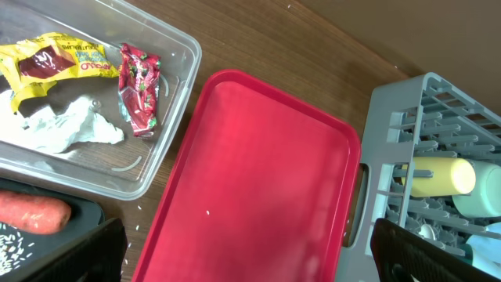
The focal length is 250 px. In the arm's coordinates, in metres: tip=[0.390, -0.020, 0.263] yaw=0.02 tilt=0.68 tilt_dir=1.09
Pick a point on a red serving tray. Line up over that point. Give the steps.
Red serving tray: at (249, 222)
Where the gripper would land: (176, 190)
Gap right in the picture ≈ 0.107 m
Gap up in the picture ≈ -0.049 m
Picture right, in the arm's axes = (cos(yaw), sin(yaw)) = (cos(0.02), sin(0.02)) = (1.000, 0.020)
Picture up, in the arm's axes = (-sin(yaw), cos(yaw)) = (-0.020, 1.000)
Move = gap right * picture right + gap up * picture up = 0.107 * (1.000, 0.020) + (-0.049) * (-0.020, 1.000) = (0.108, -0.047) m
New position = tip + move = (0.390, -0.020) + (0.108, -0.047) = (0.498, -0.067) m
Distance to move = sqrt(0.108^2 + (-0.047)^2) = 0.118 m
Lined up before moving (within 0.02 m)? 0.118 >= 0.02, so no
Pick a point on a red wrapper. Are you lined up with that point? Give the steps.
Red wrapper: at (139, 67)
Where the gripper would land: (176, 190)
Gap right in the picture ≈ -0.057 m
Gap up in the picture ≈ 0.159 m
Picture right, in the arm's axes = (cos(yaw), sin(yaw)) = (cos(0.02), sin(0.02)) = (1.000, 0.020)
Picture up, in the arm's axes = (-sin(yaw), cos(yaw)) = (-0.020, 1.000)
Move = gap right * picture right + gap up * picture up = -0.057 * (1.000, 0.020) + 0.159 * (-0.020, 1.000) = (-0.060, 0.158) m
New position = tip + move = (0.390, -0.020) + (-0.060, 0.158) = (0.330, 0.138) m
Distance to move = sqrt((-0.060)^2 + 0.158^2) = 0.169 m
Lined up (within 0.02 m)? 0.169 >= 0.02, so no
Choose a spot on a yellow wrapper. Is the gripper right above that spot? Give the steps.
Yellow wrapper: at (49, 58)
Where the gripper would land: (176, 190)
Gap right in the picture ≈ -0.143 m
Gap up in the picture ≈ 0.142 m
Picture right, in the arm's axes = (cos(yaw), sin(yaw)) = (cos(0.02), sin(0.02)) = (1.000, 0.020)
Picture up, in the arm's axes = (-sin(yaw), cos(yaw)) = (-0.020, 1.000)
Move = gap right * picture right + gap up * picture up = -0.143 * (1.000, 0.020) + 0.142 * (-0.020, 1.000) = (-0.146, 0.139) m
New position = tip + move = (0.390, -0.020) + (-0.146, 0.139) = (0.244, 0.119) m
Distance to move = sqrt((-0.146)^2 + 0.139^2) = 0.202 m
Lined up (within 0.02 m)? 0.202 >= 0.02, so no
